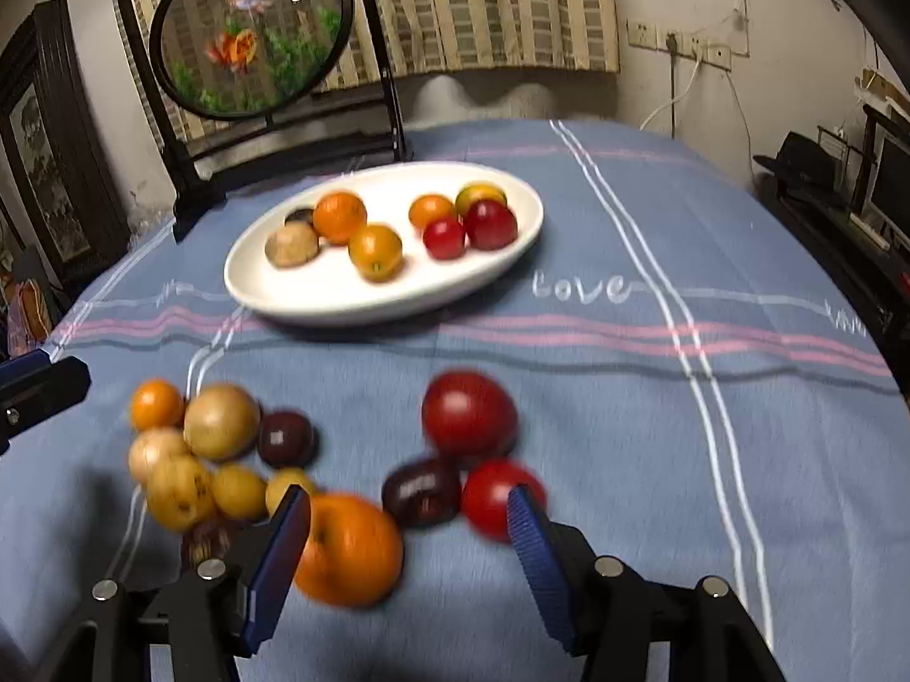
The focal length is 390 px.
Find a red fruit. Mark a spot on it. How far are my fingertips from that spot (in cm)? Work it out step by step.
Where the fingertips would meet: pixel (414, 499), depth ≈ 12.9 cm
Red fruit: pixel (496, 499), depth ≈ 13.3 cm
Forward = object depth - fingertip depth = 13.3 - 12.9 = 0.4 cm
Right of the fingertips ≈ 2.9 cm
Down from the fingertips ≈ 0.1 cm
Distance = √(forward² + right² + down²) = √(0.4² + 2.9² + 0.1²) = 2.9 cm
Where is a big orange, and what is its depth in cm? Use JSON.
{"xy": [350, 549], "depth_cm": 12.2}
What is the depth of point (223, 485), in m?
0.159
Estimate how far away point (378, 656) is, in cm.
12.1
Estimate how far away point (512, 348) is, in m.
0.207
